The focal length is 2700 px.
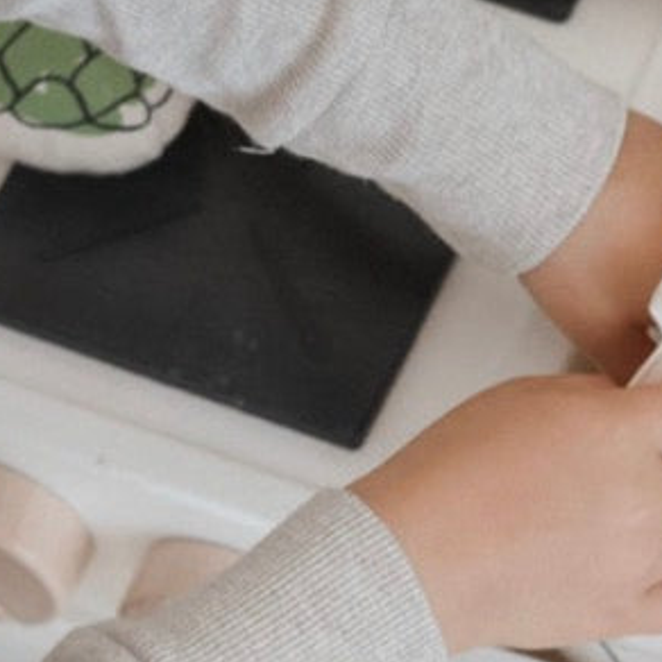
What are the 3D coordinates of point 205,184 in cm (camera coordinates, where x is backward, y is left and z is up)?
(-80, 4, 4)

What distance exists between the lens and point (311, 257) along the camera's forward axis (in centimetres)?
78

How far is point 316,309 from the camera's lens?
78 cm

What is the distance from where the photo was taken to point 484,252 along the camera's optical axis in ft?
2.45

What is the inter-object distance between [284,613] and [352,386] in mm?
114

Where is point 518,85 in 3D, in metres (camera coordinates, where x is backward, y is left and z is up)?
(-0.73, -0.05, 0.07)

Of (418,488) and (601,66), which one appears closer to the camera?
(418,488)

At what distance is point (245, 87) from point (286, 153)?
69 mm

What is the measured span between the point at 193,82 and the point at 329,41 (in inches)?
1.8

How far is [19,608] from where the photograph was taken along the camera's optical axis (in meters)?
0.82

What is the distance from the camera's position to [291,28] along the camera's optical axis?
0.72 meters

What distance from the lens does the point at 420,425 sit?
0.76 meters

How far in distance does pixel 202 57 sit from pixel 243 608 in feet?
0.52

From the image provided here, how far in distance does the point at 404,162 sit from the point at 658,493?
12 centimetres

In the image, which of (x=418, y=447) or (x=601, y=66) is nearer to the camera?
(x=418, y=447)

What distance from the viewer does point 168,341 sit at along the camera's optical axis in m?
0.77

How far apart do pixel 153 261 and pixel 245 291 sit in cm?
3

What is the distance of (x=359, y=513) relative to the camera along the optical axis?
2.20ft

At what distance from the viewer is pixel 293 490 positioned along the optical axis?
2.45 feet

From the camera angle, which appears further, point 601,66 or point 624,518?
point 601,66

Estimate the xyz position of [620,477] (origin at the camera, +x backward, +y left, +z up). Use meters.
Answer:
(-0.68, -0.07, -0.04)
